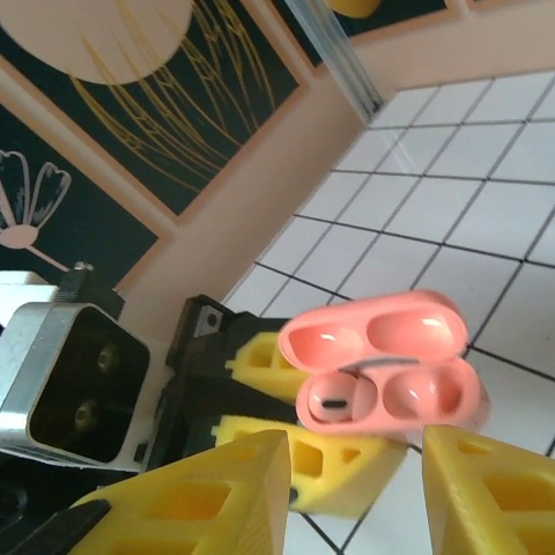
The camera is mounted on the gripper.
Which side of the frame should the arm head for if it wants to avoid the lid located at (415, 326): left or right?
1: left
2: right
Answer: 1: left
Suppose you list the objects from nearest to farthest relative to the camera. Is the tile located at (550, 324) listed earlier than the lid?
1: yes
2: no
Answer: 2: no
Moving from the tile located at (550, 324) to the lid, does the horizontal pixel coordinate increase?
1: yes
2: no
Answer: 2: no
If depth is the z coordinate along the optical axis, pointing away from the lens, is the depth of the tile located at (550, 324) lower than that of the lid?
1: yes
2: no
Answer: 2: no
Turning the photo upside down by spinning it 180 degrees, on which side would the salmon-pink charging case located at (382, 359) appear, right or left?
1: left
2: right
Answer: 1: left
